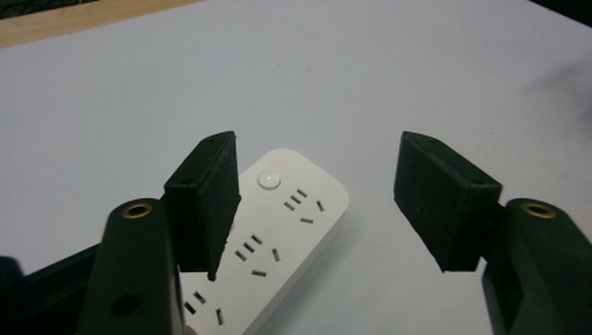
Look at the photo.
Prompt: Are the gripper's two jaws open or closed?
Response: open

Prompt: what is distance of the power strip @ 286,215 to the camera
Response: About 18.3 centimeters.

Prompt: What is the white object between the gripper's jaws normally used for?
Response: It is used to plug several electrical devices into one power source.

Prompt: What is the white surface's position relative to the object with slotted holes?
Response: The white surface is underneath the object with slotted holes.

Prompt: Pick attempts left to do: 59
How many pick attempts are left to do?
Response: 59 pick attempts

